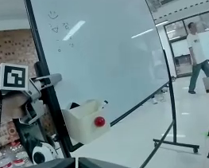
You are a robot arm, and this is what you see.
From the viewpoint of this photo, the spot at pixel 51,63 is 0.4 m away.
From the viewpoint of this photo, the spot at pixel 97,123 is 0.4 m away.
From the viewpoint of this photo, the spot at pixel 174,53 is 5.0 m away.
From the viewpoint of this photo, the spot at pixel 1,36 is 1.6 m away.
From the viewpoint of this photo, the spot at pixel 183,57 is 4.9 m away.
